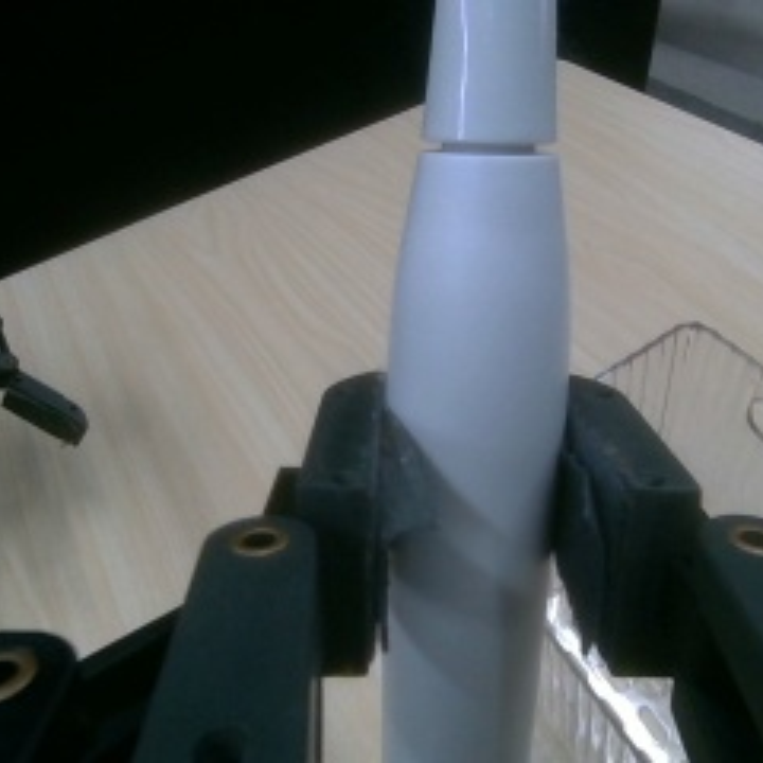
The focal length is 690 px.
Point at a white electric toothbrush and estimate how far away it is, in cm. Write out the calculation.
Location: (475, 383)
Opposite edges: (389, 380), (567, 382)
Span in pixels = sqrt((567 - 389)**2 + (382 - 380)**2) = 178 px
Real span ~ 2.2 cm
Depth = focal length * real span / span in pixels = 690 * 2.2 / 178 = 8.5 cm
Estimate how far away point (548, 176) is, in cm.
8.0
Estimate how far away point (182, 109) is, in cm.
60.0
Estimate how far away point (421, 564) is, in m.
0.09
